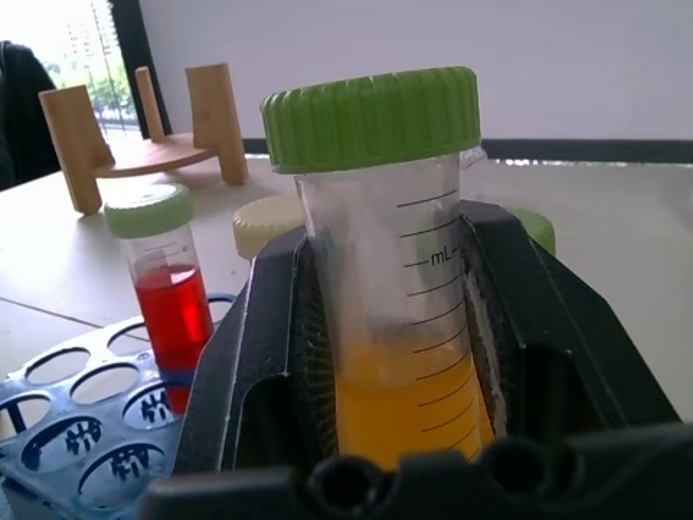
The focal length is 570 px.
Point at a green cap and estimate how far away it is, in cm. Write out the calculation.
Location: (408, 115)
Opposite edges: (267, 136), (477, 105)
Size in pixels = √((477 − 267)² + (136 − 105)²) = 212 px
Real size ≈ 3.2 cm
Distance from the camera = focal length × real size / size in pixels = 570 × 3.2 / 212 = 8.6 cm
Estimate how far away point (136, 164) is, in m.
0.63
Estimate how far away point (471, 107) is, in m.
0.09
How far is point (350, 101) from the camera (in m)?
0.08
